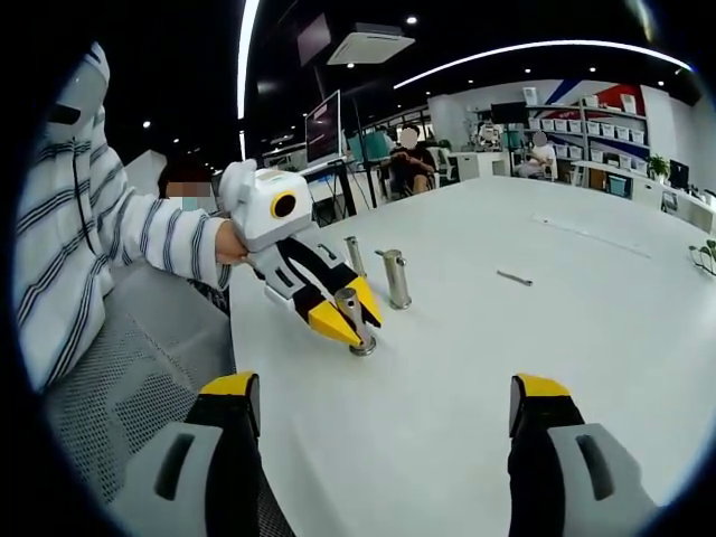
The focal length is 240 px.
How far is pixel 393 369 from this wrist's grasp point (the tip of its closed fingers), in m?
0.071

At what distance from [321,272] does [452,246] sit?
0.787 feet

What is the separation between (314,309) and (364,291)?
0.051 meters

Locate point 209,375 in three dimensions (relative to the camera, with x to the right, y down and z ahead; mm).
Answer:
(-193, 119, 213)

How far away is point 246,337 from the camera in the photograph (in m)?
0.272

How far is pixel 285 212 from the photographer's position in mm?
198

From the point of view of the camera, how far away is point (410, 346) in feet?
0.698

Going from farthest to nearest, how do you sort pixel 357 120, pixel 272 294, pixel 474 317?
pixel 357 120 > pixel 474 317 > pixel 272 294

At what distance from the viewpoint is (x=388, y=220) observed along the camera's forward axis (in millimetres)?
583

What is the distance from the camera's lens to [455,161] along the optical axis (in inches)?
123.58

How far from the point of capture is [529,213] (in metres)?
0.464

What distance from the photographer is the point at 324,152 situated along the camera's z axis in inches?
29.76

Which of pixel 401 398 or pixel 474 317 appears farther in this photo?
pixel 474 317

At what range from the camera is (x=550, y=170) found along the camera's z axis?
294.6 cm

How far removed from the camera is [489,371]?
0.164 m

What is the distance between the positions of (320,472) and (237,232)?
8.67 inches

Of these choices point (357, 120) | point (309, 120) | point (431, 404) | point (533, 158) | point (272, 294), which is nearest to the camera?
point (431, 404)

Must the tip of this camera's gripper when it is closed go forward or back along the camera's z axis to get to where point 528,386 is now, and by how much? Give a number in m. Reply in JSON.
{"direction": "back", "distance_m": 0.047}

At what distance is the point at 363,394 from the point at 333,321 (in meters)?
0.065

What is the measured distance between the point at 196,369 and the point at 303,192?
229mm

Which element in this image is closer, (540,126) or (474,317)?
(474,317)

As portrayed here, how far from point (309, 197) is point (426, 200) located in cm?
56.0

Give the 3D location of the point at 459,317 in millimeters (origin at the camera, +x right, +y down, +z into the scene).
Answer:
(89, 44, 232)

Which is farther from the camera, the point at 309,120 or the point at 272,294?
the point at 309,120

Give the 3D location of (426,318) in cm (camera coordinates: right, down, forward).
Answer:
(5.6, 4.6, 24.2)

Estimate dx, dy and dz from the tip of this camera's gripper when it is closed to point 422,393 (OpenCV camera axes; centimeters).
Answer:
(3.4, 3.0, 3.9)

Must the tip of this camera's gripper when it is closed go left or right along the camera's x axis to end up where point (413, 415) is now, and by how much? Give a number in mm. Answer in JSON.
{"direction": "right", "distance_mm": 25}
